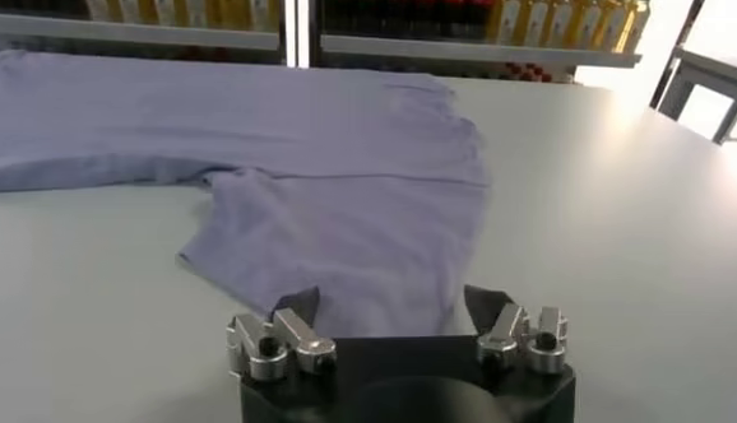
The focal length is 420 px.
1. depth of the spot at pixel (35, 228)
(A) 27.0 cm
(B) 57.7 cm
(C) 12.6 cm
(A)
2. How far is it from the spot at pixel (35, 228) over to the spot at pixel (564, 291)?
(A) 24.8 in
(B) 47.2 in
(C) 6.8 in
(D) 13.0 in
(D)
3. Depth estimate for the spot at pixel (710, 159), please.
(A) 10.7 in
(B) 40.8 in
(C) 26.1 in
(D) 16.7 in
(D)
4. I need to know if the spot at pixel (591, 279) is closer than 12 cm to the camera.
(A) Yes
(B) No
(B)
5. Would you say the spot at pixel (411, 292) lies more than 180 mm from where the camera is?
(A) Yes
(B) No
(A)
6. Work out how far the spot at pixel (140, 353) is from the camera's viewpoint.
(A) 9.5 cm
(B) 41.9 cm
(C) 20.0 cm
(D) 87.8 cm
(C)
